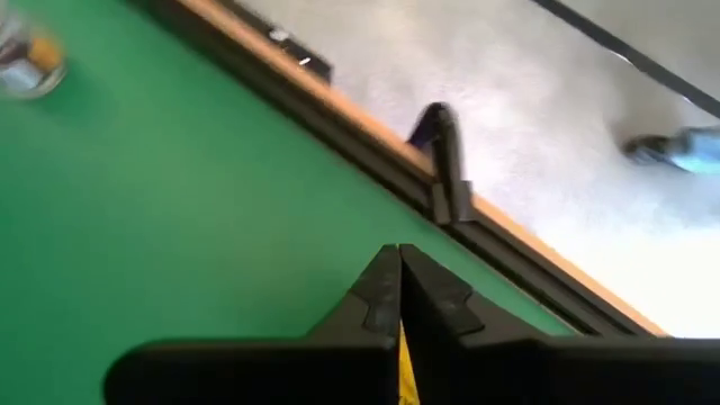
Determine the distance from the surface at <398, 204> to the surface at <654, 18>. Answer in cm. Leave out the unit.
169.2
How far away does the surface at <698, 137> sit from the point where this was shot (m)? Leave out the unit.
1.212
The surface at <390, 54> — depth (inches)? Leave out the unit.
47.8
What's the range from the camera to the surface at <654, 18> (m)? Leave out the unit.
1.351
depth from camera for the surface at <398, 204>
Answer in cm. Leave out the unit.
24.1
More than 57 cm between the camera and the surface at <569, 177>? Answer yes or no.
Yes.
